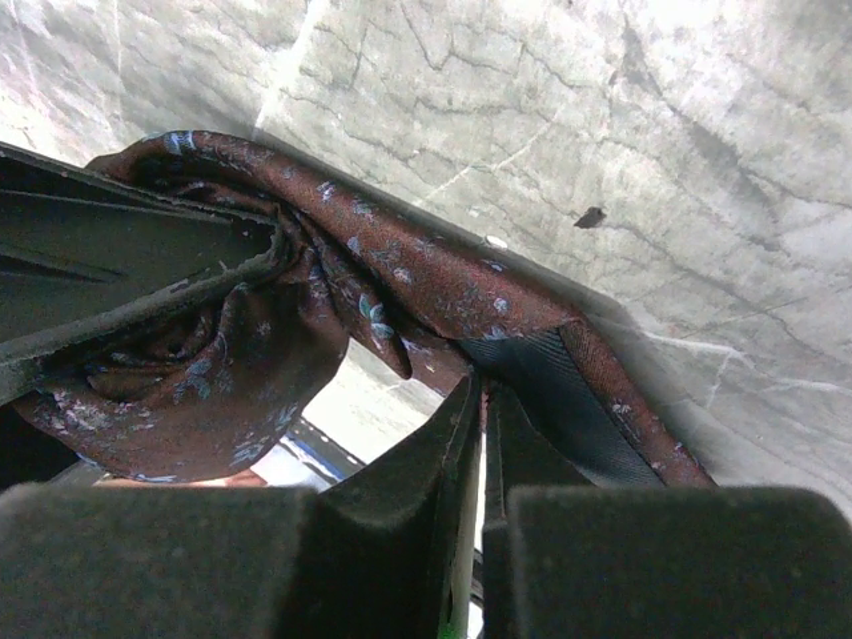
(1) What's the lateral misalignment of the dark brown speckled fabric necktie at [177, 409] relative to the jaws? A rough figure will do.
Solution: 6 centimetres left
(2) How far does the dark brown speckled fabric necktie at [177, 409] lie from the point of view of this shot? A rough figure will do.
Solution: 12 centimetres
